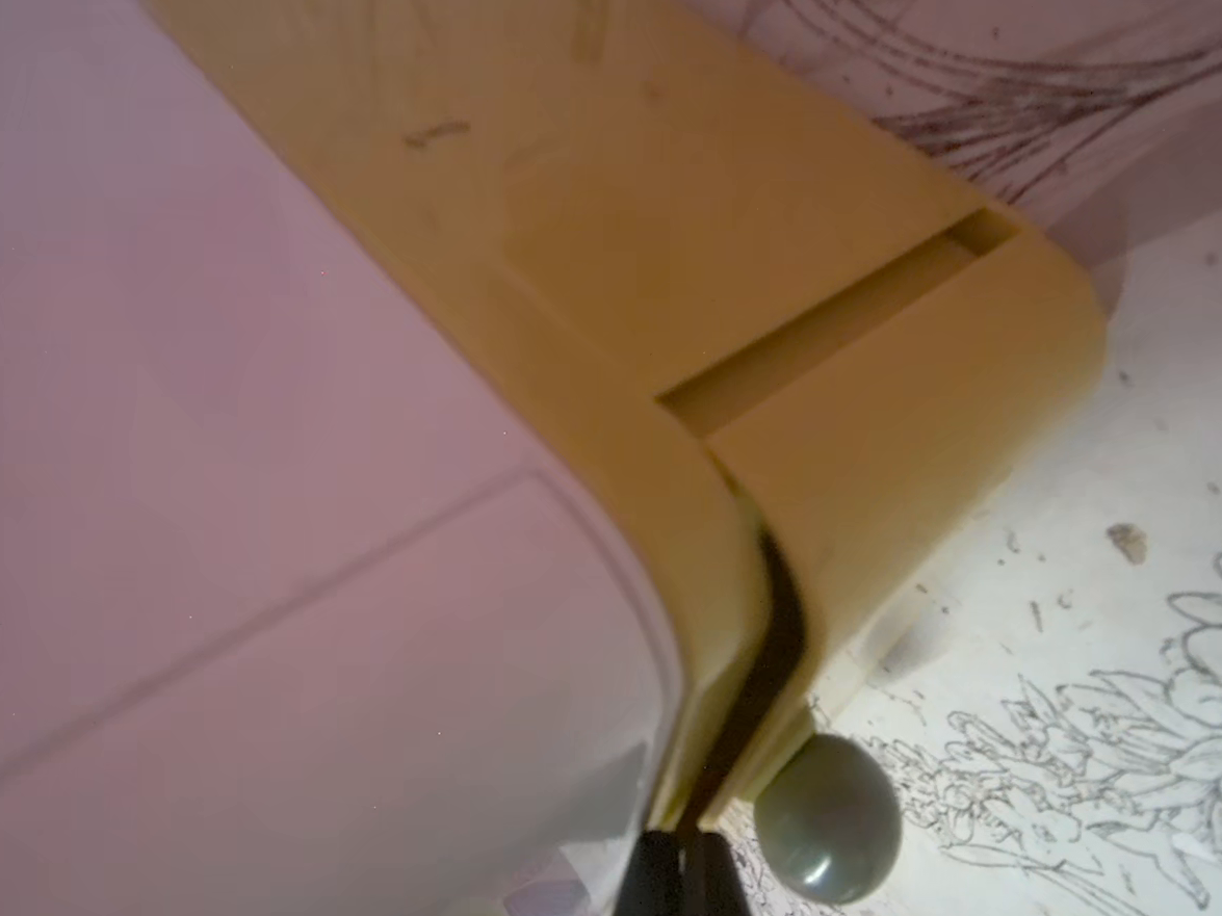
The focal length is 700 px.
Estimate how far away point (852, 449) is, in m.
0.065
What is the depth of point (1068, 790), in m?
0.138
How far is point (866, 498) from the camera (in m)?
0.065
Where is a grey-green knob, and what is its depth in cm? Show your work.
Position in the image: (824, 815)
Endpoints: (778, 879), (883, 773)
Size in the image = sqrt((883 - 778)**2 + (879 - 773)**2) = 149 px
Physical size ~ 2.8 cm
Distance from the camera = focal length * physical size / size in the image = 700 * 2.8 / 149 = 13.2 cm
